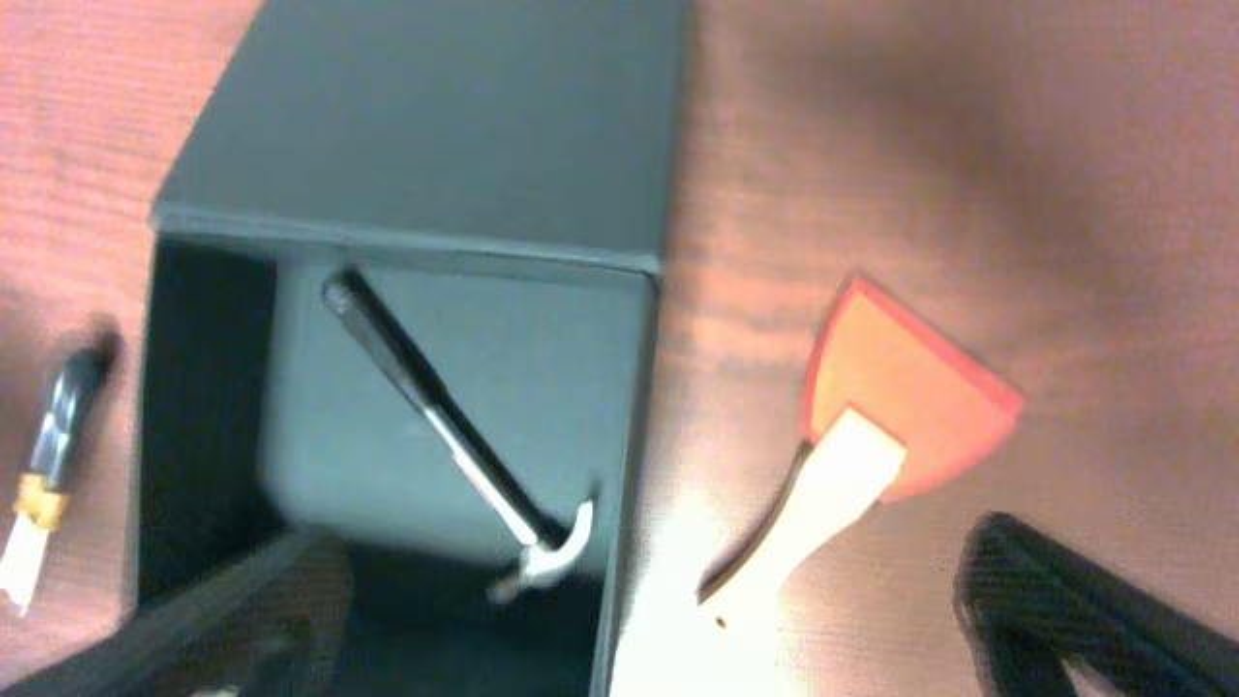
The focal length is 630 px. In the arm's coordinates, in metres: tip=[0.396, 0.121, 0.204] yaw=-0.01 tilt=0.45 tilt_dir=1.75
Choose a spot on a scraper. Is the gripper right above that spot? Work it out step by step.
Scraper: at (910, 407)
Spot straight below the gripper: (656, 421)
Error right in the image ≈ 0.121 m
Error up in the image ≈ 0.008 m
Image right, in the arm's axes = (cos(yaw), sin(yaw)) = (cos(-0.01), sin(-0.01)) = (1.000, -0.010)
Image up, in the arm's axes = (-sin(yaw), cos(yaw)) = (0.010, 1.000)
Move = error right * image right + error up * image up = 0.121 * (1.000, -0.010) + 0.008 * (0.010, 1.000) = (0.121, 0.007) m
Target = tip + move = (0.396, 0.121) + (0.121, 0.007) = (0.517, 0.128) m
Distance to move = sqrt(0.121^2 + 0.007^2) = 0.121 m
Lined up (within 0.02 m)? 0.121 >= 0.02, so no
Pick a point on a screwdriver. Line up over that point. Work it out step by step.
Screwdriver: at (41, 502)
Spot straight below the gripper: (656, 421)
Error right in the image ≈ -0.314 m
Error up in the image ≈ -0.045 m
Image right, in the arm's axes = (cos(yaw), sin(yaw)) = (cos(-0.01), sin(-0.01)) = (1.000, -0.010)
Image up, in the arm's axes = (-sin(yaw), cos(yaw)) = (0.010, 1.000)
Move = error right * image right + error up * image up = -0.314 * (1.000, -0.010) + (-0.045) * (0.010, 1.000) = (-0.314, -0.042) m
Target = tip + move = (0.396, 0.121) + (-0.314, -0.042) = (0.082, 0.079) m
Distance to move = sqrt((-0.314)^2 + (-0.042)^2) = 0.317 m
Already lined up (within 0.02 m)? 0.317 >= 0.02, so no
